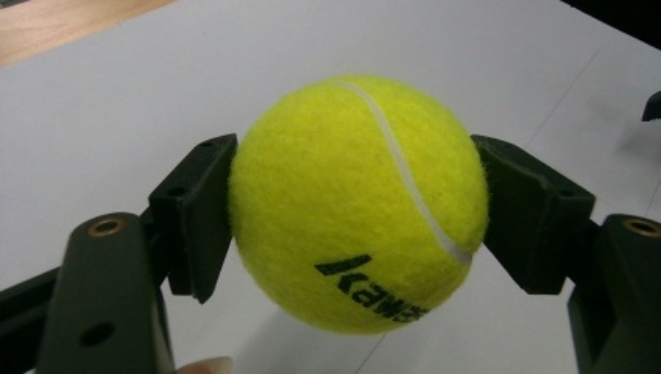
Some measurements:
Q: Give me the direct distance from the spot at pixel (167, 133) to the spot at pixel (586, 134). [millimeters] Tell me briefly.
A: 325 mm
Q: what is distance of the spot at pixel (586, 134) to the camera
[millimeters] Tell me briefly.
A: Around 279 mm.
Q: In terms of depth, which comes first from the camera: the spot at pixel (320, 137) or the spot at pixel (167, 133)? Answer in a sentence.
A: That would be the spot at pixel (320, 137).
Q: distance camera the spot at pixel (282, 349)
[millimeters] Tell me briefly.
A: 165 mm or so.
Q: Can you tell how far the spot at pixel (144, 237) is from the camera? [millimeters] Tell me briefly.
A: About 72 mm from the camera.
